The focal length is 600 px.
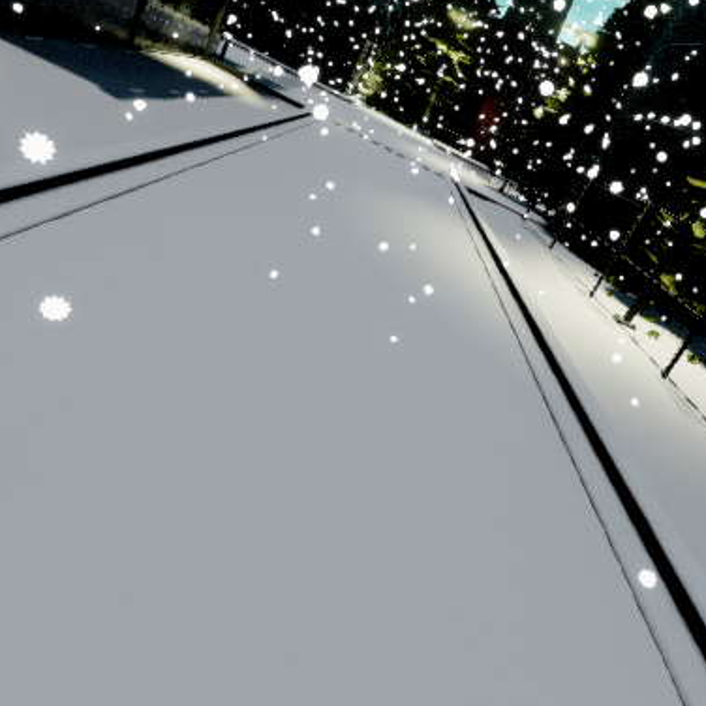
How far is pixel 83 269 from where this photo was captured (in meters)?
6.14

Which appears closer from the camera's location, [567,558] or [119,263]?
[567,558]

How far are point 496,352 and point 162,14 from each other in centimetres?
1913

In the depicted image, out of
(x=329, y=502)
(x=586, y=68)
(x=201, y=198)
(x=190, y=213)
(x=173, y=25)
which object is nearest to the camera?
(x=329, y=502)

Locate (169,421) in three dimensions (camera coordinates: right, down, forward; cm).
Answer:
(-135, 49, 474)

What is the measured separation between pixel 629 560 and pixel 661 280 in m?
15.1

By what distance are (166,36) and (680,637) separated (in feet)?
79.1

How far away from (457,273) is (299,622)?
1008 centimetres

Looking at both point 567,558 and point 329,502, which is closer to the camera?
point 329,502

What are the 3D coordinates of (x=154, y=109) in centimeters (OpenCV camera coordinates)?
(-473, -591, 1440)

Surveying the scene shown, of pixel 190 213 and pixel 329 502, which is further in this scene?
pixel 190 213

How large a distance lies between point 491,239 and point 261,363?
40.9ft

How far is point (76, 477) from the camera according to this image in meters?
3.94

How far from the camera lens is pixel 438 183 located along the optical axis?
26090 millimetres

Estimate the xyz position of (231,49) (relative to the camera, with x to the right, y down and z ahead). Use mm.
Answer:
(-8338, -21190, 40637)

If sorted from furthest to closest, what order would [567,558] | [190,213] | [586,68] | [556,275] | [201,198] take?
[586,68]
[556,275]
[201,198]
[190,213]
[567,558]

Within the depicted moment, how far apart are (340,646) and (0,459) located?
2.28m

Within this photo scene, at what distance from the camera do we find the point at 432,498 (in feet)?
17.5

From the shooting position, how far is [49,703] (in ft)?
9.39

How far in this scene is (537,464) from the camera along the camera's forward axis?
22.0 ft

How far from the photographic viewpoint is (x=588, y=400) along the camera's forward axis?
27.4 ft

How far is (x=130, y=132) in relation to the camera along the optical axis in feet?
39.4

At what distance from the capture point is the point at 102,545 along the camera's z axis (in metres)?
3.62
